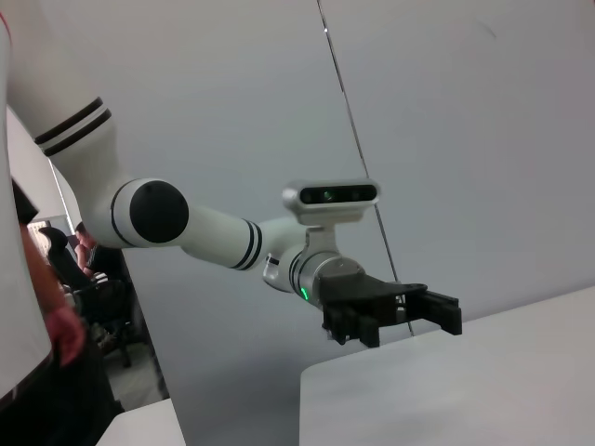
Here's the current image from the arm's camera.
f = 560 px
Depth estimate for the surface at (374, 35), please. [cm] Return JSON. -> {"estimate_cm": 84.4}
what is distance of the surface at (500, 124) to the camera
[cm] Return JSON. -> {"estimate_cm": 86.0}
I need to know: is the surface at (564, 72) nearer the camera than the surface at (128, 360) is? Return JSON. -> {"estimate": true}
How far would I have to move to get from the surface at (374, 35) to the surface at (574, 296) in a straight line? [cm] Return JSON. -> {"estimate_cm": 49.7}
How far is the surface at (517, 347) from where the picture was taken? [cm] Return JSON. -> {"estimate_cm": 73.8}
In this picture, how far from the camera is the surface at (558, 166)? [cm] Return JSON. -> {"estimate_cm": 86.8}
